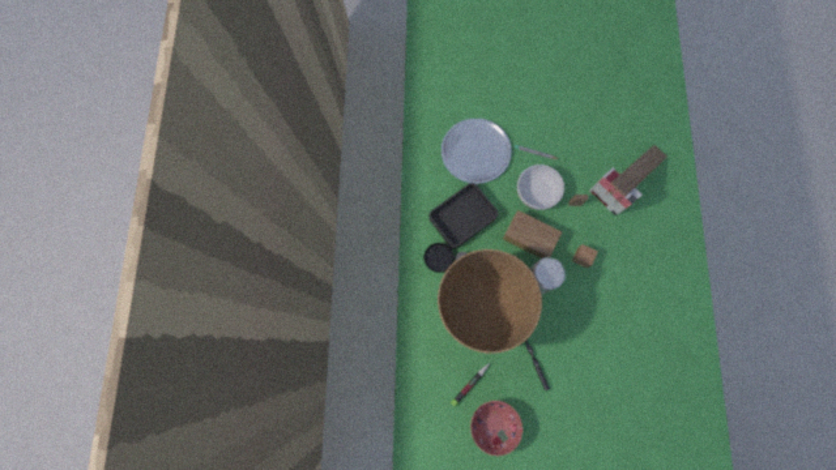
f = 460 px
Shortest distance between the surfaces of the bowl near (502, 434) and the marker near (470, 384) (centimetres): 4.1
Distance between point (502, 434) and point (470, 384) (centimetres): 12.3
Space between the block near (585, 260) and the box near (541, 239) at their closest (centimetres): 5.4
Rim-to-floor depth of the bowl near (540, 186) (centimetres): 3.9
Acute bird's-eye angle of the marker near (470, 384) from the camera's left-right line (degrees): 47
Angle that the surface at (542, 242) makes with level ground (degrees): 0
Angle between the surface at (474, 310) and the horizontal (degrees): 0
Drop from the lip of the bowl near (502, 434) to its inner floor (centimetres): 4.6
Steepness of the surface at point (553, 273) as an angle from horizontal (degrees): 0
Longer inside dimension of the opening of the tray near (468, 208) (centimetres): 13.1
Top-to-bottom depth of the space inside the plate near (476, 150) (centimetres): 1.0
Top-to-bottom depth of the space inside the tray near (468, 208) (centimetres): 2.6
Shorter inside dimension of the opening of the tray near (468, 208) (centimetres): 9.8
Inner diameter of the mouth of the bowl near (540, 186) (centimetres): 10.3
